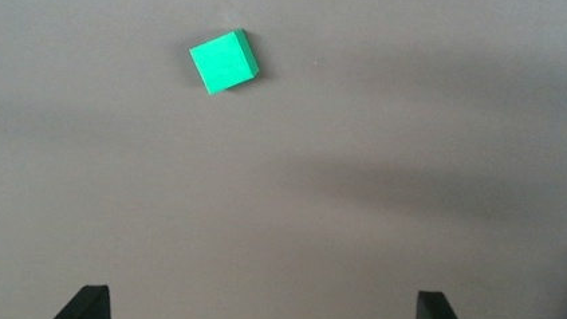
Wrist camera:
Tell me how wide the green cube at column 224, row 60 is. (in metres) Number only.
0.040
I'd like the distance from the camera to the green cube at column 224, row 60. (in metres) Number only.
0.359
